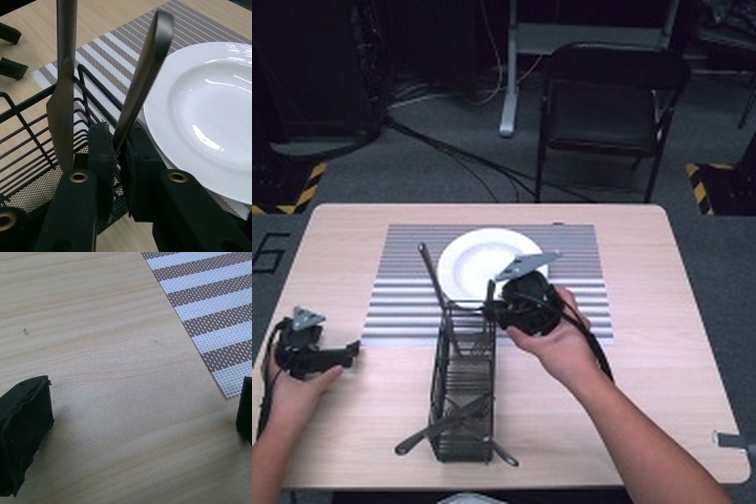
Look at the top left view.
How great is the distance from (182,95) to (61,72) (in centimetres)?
19.3

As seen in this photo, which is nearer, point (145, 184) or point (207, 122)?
point (145, 184)

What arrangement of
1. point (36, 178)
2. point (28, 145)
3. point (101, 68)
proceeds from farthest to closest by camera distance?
point (101, 68)
point (28, 145)
point (36, 178)

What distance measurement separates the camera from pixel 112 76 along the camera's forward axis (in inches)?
12.96

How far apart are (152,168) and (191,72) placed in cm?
25.5

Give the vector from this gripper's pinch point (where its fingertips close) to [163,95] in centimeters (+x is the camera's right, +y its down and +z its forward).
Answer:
(5.0, -4.2, 16.5)

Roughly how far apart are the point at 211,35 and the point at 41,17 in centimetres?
29.5

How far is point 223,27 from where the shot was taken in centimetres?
39.6

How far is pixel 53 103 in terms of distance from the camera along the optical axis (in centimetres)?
15.2

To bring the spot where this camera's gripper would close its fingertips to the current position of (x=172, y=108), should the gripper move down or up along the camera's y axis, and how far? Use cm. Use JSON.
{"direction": "up", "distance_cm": 2.7}

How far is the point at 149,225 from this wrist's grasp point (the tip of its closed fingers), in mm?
149

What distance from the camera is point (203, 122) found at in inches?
11.20

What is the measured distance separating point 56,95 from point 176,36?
29.2cm

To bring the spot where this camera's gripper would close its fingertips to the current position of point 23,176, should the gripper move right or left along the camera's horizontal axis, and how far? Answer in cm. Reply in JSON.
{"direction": "left", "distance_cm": 10.7}

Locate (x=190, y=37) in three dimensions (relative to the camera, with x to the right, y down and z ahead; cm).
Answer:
(10.1, -14.2, 38.0)

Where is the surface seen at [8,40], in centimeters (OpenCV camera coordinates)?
(-19.0, -14.0, 34.8)

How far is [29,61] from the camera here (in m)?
0.34

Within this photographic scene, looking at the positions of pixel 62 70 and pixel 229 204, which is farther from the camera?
pixel 229 204

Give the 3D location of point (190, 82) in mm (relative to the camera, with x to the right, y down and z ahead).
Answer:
(81, -56, 307)

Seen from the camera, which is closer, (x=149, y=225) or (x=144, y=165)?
(x=144, y=165)

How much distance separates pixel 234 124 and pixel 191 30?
0.19m

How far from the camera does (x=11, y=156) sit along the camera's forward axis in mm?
255

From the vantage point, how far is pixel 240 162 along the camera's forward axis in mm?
258

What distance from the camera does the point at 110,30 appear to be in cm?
38.2

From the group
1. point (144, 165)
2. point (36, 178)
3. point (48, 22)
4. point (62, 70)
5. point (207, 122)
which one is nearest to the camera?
point (144, 165)

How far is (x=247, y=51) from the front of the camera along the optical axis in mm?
315

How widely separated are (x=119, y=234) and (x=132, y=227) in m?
0.01
